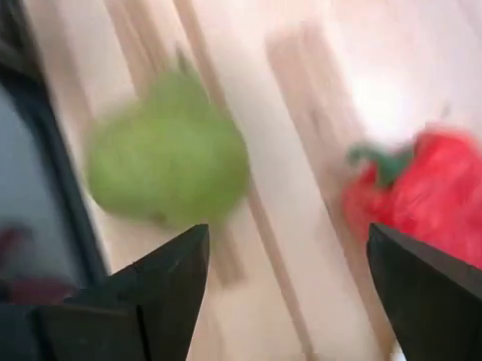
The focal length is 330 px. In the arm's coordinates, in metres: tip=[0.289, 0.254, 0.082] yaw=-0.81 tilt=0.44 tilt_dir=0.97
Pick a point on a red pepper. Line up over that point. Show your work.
Red pepper: at (438, 195)
Where the gripper would land: (291, 221)
Error right in the picture: about 0.062 m
Error up in the picture: about 0.014 m
Picture right, in the arm's axes = (cos(yaw), sin(yaw)) = (cos(-0.81), sin(-0.81)) = (0.689, -0.724)
Picture up, in the arm's axes = (-sin(yaw), cos(yaw)) = (0.724, 0.689)
Move = error right * picture right + error up * picture up = 0.062 * (0.689, -0.724) + 0.014 * (0.724, 0.689) = (0.053, -0.035) m
Goal = tip + move = (0.289, 0.254) + (0.053, -0.035) = (0.342, 0.219) m
Length of the move = sqrt(0.053^2 + (-0.035)^2) = 0.064 m
Already lined up (within 0.02 m)? 0.064 >= 0.02, so no
